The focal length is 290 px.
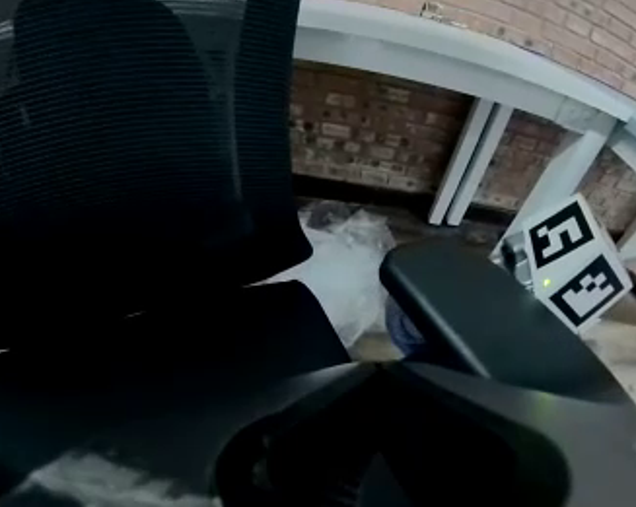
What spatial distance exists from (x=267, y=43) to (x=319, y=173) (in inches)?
38.04

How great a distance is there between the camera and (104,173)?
19.6 centimetres

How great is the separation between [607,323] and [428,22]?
1.27 m

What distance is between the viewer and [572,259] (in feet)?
0.51

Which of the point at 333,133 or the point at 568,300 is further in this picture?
the point at 333,133

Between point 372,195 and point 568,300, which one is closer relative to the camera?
point 568,300

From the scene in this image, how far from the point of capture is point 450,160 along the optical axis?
953mm

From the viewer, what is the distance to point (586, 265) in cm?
14.7

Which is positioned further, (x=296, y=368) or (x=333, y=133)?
(x=333, y=133)

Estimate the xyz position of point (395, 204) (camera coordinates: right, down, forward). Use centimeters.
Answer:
(32.3, -20.2, 117.9)

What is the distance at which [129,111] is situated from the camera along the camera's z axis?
0.585 feet

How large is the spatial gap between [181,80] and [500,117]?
948mm

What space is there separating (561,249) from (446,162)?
3.115 feet

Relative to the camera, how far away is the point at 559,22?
0.54 m

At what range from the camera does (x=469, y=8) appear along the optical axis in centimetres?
60.3

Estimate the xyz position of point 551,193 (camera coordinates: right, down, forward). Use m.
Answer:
(0.436, -0.107, 0.437)

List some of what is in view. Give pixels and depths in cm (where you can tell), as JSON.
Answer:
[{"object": "black mesh office chair", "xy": [69, 57]}, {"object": "cube", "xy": [576, 263], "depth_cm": 14.9}]

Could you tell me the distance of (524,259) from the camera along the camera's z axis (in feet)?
0.68
